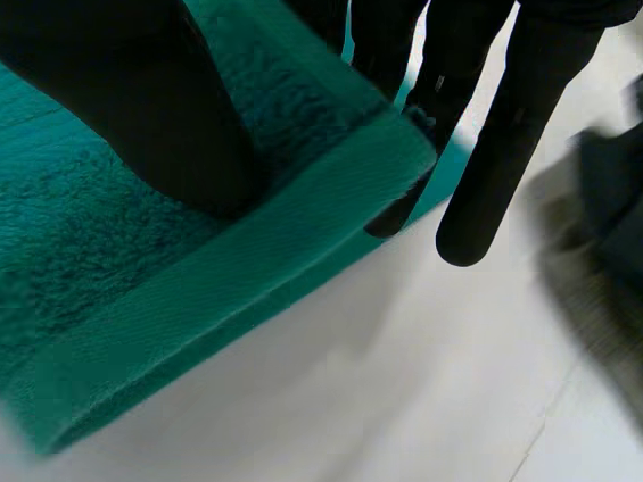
Operator: How far apart, point to point, are the spot at pixel (x=324, y=363) and the spot at pixel (x=437, y=451) (millimeters)?
Robot: 69 millimeters
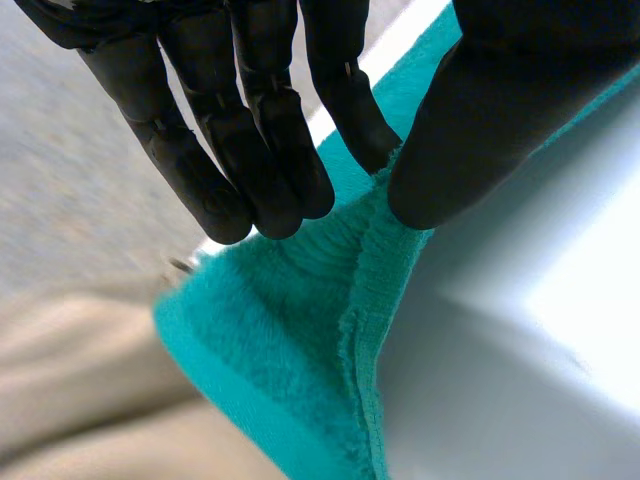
Operator: How far apart, point to point, are the spot at pixel (x=41, y=166) and the spot at pixel (x=212, y=204) (millimeters)?
Robot: 495 millimeters
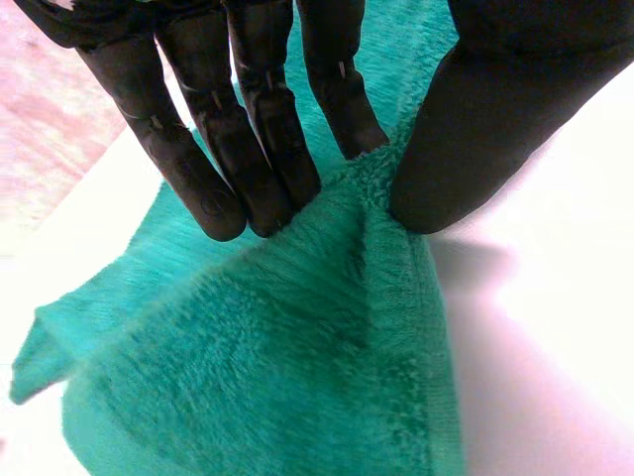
Operator: How far apart, point to point, are the spot at pixel (x=27, y=418) and the spot at pixel (x=84, y=66) (millimeters)?
Robot: 522 millimeters
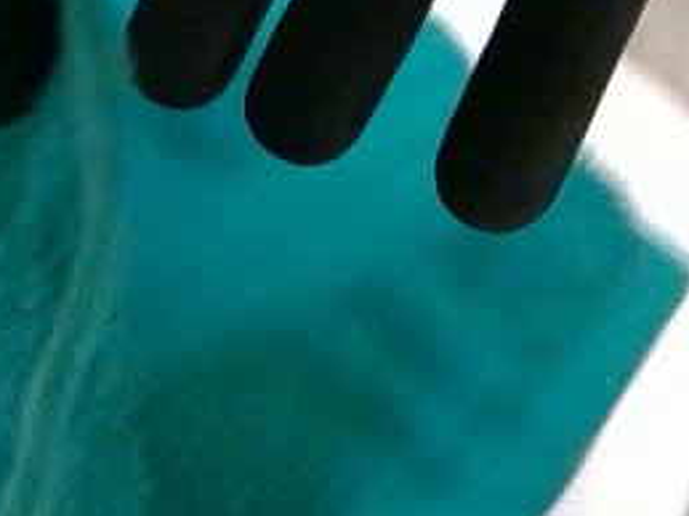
Operator: How far apart, point to point, are the spot at pixel (x=655, y=387) and the spot at pixel (x=658, y=347) (millimeters)?
Robot: 22 millimeters
